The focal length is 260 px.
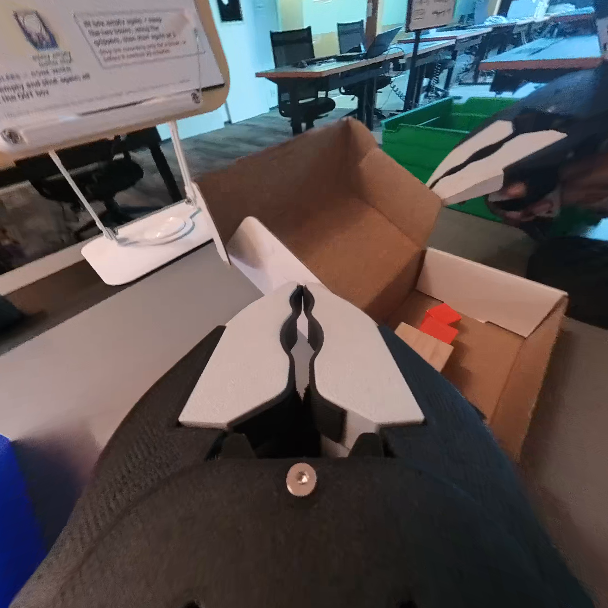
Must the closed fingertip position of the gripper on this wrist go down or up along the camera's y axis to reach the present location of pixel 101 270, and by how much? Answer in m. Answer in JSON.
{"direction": "up", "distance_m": 0.036}

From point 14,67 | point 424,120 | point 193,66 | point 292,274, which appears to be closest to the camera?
point 292,274

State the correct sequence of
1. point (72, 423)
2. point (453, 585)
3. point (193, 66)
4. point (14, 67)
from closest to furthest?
point (453, 585)
point (72, 423)
point (14, 67)
point (193, 66)

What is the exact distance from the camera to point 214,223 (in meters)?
0.162

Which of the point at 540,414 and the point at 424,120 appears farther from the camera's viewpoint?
the point at 424,120

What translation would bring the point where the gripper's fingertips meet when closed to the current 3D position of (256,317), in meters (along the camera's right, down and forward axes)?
(-0.018, 0.015, -0.044)

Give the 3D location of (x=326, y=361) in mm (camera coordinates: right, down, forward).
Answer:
(7, 18, 80)

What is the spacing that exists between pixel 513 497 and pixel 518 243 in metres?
0.367

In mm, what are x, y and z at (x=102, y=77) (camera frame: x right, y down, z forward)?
(-215, -242, 273)

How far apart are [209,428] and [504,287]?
23.9 centimetres

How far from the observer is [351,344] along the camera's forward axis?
86mm

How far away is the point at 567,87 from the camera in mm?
190

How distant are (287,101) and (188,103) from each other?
9.548 ft

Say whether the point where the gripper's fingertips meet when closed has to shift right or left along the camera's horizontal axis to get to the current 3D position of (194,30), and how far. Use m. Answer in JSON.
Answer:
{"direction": "left", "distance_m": 0.134}

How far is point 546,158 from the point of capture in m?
0.170

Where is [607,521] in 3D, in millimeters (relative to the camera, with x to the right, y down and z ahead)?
(165, 118, 139)

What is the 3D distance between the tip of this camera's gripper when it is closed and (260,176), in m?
0.086

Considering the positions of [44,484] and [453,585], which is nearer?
[453,585]

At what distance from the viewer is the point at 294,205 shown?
203 millimetres

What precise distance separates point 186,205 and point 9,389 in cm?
34.8

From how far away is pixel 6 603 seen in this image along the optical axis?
0.354ft

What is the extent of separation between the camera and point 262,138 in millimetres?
3637

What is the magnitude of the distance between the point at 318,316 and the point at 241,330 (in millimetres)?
30

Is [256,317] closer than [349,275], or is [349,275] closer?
[256,317]

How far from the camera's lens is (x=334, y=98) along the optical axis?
444.0 cm

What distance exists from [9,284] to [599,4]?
2.141ft

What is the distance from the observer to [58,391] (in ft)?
0.754
